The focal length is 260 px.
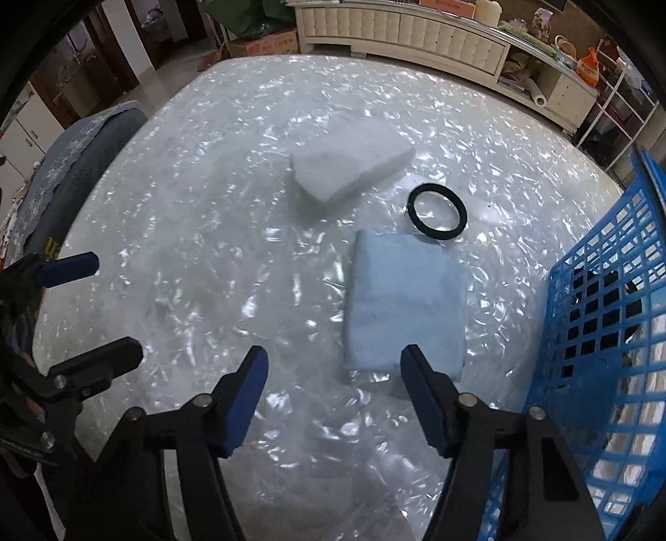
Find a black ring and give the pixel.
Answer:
(438,211)

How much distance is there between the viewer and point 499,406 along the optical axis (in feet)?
0.414

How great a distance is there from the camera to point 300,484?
0.119 metres

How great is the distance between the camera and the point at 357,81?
0.237m

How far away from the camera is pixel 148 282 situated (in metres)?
0.165

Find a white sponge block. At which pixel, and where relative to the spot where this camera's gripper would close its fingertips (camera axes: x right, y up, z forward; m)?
(349, 162), offset (0.010, 0.121, 0.035)

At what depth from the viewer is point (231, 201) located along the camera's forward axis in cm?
18.3

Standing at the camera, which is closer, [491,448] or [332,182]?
[491,448]

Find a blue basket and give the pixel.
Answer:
(602, 333)

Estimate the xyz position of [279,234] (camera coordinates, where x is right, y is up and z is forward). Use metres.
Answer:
(-0.038, 0.034, 0.171)

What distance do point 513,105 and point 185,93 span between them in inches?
19.52

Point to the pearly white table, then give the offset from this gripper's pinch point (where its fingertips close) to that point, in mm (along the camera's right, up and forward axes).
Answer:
[208,207], offset (-103, 98, 54)

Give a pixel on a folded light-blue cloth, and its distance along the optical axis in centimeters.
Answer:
(406, 304), 14.2 centimeters

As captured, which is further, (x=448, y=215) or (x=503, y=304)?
(x=448, y=215)

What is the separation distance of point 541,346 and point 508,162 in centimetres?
17.8

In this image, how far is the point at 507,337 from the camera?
0.460 ft

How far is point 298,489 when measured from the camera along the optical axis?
0.118 meters

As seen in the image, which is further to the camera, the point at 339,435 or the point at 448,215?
the point at 448,215

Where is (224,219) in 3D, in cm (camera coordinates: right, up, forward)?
(-8.4, 4.9, 17.8)

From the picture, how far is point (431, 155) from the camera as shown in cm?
19.1

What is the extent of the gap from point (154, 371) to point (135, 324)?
0.139 ft

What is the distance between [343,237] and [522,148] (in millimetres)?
241
